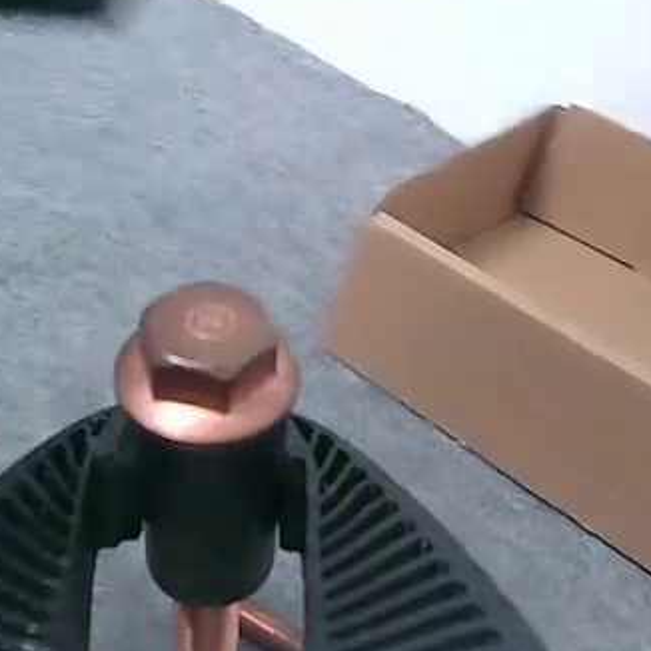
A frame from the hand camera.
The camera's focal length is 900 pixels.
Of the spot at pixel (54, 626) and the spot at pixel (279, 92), the spot at pixel (279, 92) is lower.
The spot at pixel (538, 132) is 0.05 m above the work surface.
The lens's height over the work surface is 0.24 m.
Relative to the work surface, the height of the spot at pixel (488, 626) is 0.16 m.
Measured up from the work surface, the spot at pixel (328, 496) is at 0.15 m.
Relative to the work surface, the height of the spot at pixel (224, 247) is 0.00 m.
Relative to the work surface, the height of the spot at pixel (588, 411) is 0.05 m.
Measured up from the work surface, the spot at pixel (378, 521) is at 0.15 m.
